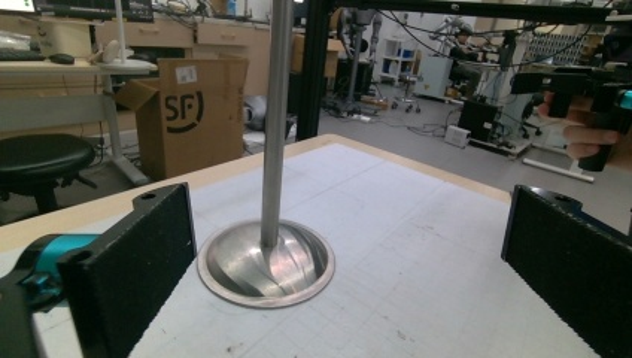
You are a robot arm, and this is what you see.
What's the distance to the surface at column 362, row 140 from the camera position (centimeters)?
~307.9 cm
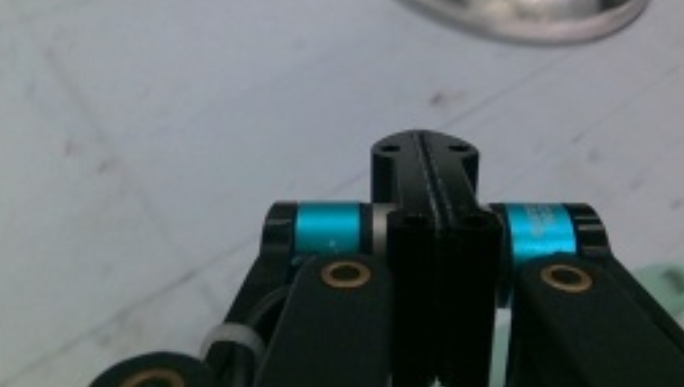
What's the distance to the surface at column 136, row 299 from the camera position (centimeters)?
~16.2 cm
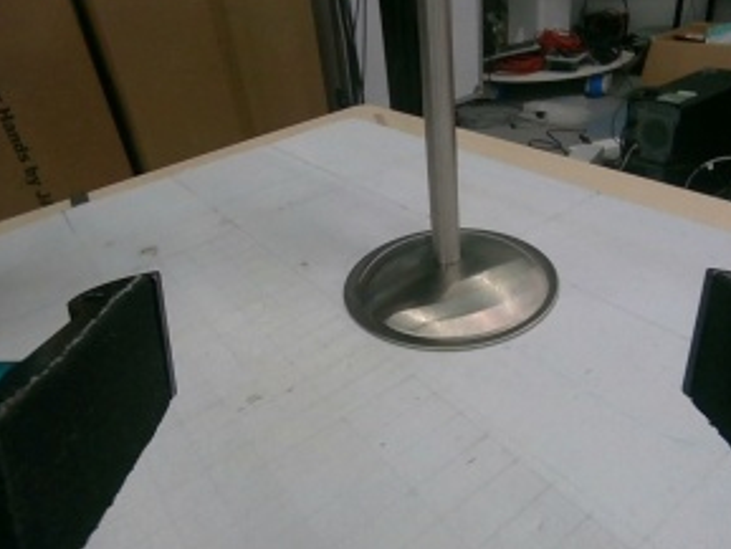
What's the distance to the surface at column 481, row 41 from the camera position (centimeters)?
~282.8 cm
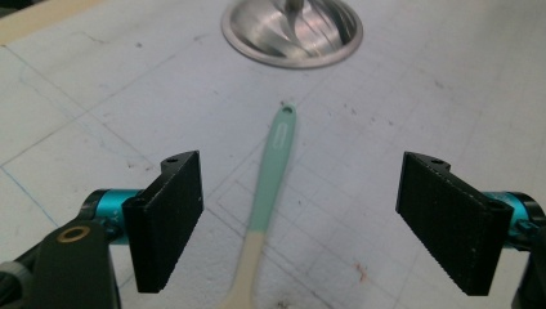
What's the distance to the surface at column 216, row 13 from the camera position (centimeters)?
~30.6 cm
